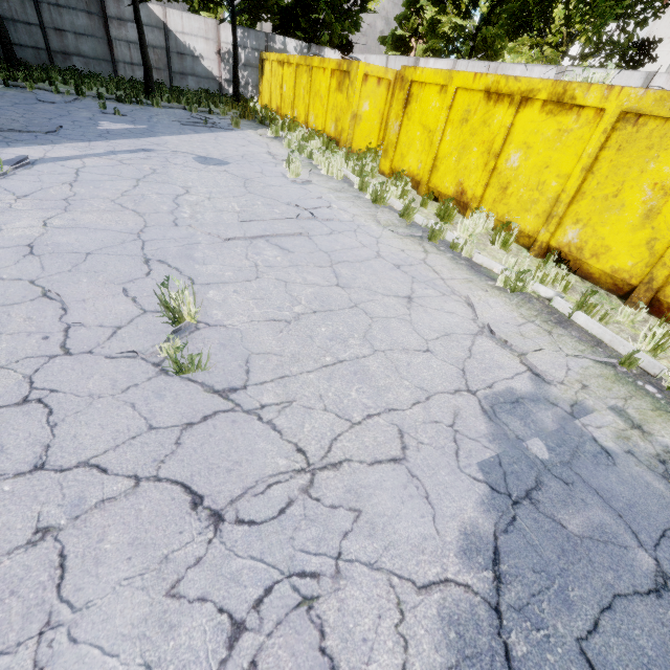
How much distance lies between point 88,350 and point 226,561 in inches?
79.9

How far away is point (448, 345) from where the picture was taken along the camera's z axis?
3.57 meters

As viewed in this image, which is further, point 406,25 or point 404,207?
point 406,25

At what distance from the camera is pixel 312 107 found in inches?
542

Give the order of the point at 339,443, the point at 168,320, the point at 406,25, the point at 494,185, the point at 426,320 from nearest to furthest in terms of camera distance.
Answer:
the point at 339,443
the point at 168,320
the point at 426,320
the point at 494,185
the point at 406,25

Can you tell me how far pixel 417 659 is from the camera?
1.54 metres

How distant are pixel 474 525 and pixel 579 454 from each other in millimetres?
1247

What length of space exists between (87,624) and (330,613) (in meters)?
1.07

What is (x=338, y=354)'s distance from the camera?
10.4 feet

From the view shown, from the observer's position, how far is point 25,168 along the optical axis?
577cm

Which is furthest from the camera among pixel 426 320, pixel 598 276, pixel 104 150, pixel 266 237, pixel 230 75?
pixel 230 75

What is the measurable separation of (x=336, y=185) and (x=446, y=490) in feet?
25.3

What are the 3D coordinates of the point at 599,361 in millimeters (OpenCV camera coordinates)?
(3007, 304, 3811)

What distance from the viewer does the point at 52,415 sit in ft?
7.24

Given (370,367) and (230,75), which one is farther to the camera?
(230,75)

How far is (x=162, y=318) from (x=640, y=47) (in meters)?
24.7

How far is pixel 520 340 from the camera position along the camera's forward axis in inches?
149

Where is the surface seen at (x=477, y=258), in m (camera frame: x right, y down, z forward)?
(2.38, -1.28, 5.59)

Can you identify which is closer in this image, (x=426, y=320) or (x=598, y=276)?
(x=426, y=320)

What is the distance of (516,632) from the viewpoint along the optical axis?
1.68 metres

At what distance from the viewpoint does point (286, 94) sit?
52.4ft

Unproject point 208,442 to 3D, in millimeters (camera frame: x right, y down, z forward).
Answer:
(-841, 716, 2234)

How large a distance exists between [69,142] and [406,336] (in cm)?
883
